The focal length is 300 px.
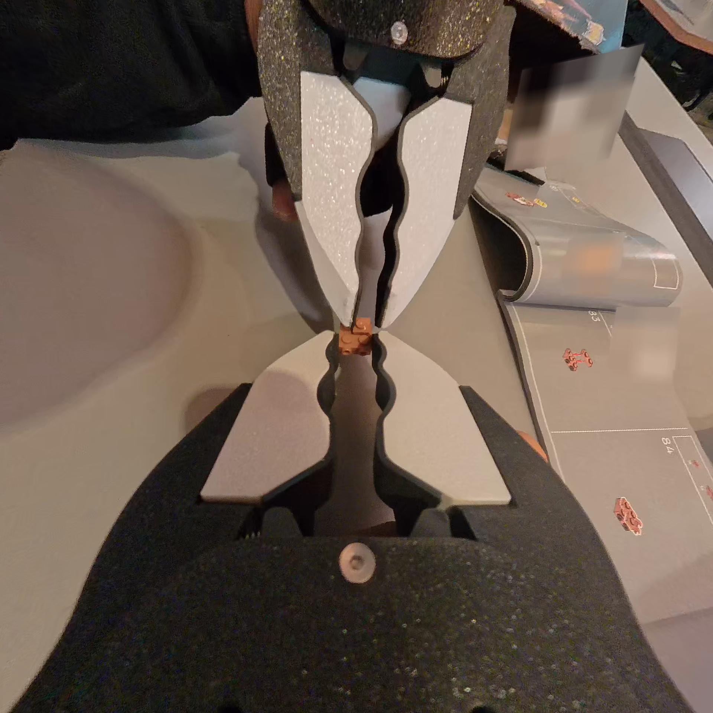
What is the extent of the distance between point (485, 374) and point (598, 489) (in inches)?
3.51

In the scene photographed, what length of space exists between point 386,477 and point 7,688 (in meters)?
0.148

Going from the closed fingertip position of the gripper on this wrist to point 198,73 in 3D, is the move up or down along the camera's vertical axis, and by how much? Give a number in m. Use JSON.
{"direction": "up", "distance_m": 0.152}

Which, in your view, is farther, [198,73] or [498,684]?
[198,73]

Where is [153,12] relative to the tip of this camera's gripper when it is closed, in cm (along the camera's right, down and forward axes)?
(-10.3, -16.6, 0.8)

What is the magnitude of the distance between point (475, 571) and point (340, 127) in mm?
136

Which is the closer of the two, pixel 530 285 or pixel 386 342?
pixel 386 342

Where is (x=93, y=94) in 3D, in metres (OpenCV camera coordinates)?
(-0.149, -0.148, 0.169)

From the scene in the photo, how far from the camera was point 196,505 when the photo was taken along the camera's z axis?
61 mm

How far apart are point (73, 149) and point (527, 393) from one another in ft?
1.081

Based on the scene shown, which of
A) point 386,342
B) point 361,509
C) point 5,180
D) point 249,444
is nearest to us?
point 249,444

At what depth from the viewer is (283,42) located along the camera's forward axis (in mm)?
99

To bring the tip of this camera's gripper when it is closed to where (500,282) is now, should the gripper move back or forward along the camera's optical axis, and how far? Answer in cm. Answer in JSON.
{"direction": "forward", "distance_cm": 8.3}

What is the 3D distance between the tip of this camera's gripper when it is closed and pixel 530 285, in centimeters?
12.6

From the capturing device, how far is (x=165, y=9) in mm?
151

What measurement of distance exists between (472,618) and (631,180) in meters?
0.484

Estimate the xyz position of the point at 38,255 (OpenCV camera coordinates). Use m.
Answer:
(-0.168, -0.053, 0.158)

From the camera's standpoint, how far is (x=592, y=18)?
11.67 inches

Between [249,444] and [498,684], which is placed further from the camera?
[249,444]

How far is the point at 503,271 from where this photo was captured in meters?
0.232

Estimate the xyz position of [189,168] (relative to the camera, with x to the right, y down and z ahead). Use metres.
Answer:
(-0.114, -0.129, 0.205)

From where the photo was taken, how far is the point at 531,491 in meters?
0.065

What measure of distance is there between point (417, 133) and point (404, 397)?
0.101m

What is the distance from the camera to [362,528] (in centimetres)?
14.0

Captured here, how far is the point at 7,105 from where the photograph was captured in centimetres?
16.9

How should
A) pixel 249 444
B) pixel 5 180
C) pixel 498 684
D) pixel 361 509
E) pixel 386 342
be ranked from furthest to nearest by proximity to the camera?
pixel 5 180 → pixel 361 509 → pixel 386 342 → pixel 249 444 → pixel 498 684

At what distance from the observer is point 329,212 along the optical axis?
0.117m
